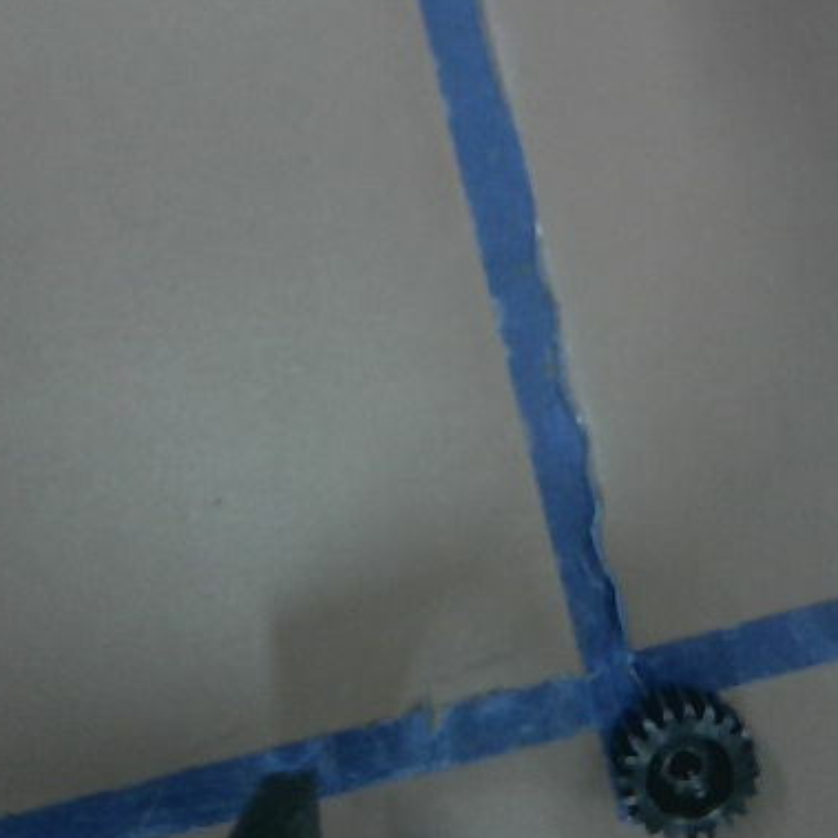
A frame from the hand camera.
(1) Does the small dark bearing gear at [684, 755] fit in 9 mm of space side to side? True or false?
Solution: false
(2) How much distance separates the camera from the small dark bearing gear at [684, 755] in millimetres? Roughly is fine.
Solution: 160
